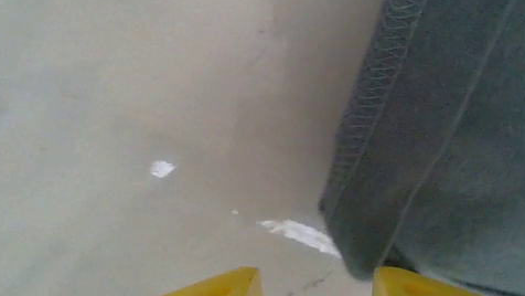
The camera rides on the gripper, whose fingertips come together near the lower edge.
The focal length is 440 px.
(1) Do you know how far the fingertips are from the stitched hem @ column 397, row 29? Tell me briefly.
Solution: The gap is 6.1 cm.
